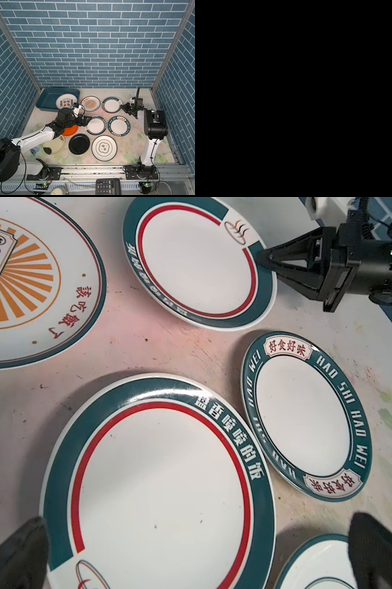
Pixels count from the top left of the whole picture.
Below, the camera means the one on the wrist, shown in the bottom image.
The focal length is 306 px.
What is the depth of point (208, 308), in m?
0.355
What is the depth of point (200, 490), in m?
0.259
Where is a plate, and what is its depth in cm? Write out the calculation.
Location: (159, 492)
Endpoints: (43, 486), (271, 486)
Apparent size = 271 - 43 = 228 px
Real size ≈ 18.4 cm
Distance from the camera = focal length · real size / apparent size = 306 · 18.4 / 228 = 24.7 cm
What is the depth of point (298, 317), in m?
0.445
